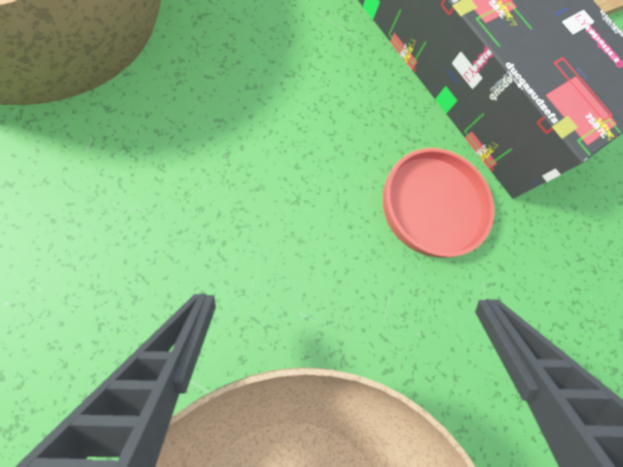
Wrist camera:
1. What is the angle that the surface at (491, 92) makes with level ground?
~90°
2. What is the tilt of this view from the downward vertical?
~18°
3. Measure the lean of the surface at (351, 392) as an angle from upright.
~28°
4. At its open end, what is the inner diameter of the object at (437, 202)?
~4.8cm
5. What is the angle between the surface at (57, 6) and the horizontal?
~89°
